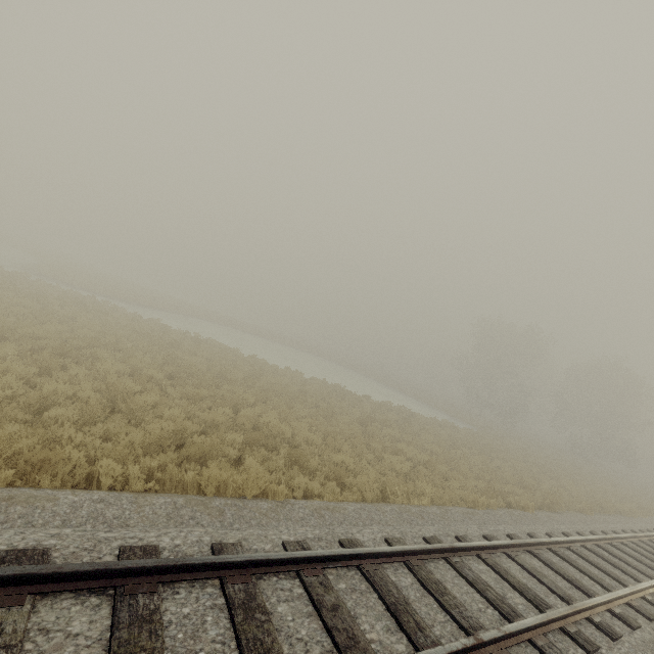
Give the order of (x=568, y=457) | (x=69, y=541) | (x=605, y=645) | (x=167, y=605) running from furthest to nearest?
(x=568, y=457), (x=605, y=645), (x=69, y=541), (x=167, y=605)

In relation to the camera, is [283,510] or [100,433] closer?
[283,510]

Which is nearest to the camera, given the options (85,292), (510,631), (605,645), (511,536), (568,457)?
(510,631)

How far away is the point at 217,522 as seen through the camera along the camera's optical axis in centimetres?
507

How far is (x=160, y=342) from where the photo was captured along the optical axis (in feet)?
53.1

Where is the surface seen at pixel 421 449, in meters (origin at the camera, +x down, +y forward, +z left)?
(5.83, 15.61, -4.51)

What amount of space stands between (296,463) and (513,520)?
6969 mm

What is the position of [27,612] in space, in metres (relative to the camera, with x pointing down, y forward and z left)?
(2.45, 2.80, 2.57)

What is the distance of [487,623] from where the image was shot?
4.86 m

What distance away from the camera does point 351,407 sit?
18.9 metres

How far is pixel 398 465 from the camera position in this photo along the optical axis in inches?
442

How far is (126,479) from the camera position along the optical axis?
5.96m

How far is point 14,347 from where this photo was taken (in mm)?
9531

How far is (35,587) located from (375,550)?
426 centimetres

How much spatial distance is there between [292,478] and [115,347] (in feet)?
31.8

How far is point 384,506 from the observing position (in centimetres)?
776

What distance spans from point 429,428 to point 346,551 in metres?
17.0

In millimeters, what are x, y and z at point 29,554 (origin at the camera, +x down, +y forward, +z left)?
(2295, 3301, 3007)

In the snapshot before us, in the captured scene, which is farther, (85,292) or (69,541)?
(85,292)

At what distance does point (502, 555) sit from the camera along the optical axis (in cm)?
713

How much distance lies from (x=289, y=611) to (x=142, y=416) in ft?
20.1

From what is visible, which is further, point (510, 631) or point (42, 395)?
point (42, 395)
